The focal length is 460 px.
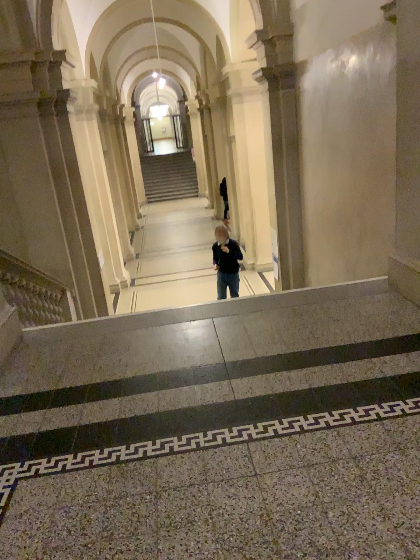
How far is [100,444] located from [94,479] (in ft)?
0.71

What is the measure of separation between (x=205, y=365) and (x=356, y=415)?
95cm

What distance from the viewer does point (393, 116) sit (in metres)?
3.79

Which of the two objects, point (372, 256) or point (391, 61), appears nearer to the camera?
point (391, 61)

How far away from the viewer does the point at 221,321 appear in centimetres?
334

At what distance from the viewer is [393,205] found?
3811 mm

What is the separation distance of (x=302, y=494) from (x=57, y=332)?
230cm

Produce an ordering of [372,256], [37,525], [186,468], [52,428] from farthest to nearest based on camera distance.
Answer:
1. [372,256]
2. [52,428]
3. [186,468]
4. [37,525]

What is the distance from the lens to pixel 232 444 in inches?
81.7

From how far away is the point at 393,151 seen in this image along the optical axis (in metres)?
3.53

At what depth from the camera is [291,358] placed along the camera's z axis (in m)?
2.72

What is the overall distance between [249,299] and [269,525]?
213 centimetres

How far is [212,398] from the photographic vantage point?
244 cm

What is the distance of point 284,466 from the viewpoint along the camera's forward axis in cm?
190

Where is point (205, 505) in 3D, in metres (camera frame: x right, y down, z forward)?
(-0.01, 0.87, 1.74)

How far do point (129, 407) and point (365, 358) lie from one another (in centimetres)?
134

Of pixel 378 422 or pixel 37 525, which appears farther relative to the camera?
pixel 378 422

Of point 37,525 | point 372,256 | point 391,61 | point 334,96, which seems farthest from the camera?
point 334,96

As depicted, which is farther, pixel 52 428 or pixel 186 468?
pixel 52 428

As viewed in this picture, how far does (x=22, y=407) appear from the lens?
255 cm

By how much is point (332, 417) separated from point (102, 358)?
5.05ft

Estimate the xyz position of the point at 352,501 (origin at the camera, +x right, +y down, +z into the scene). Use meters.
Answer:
(0.52, 0.82, 1.69)

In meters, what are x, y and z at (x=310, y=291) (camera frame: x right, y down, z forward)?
(0.81, 0.14, 3.69)
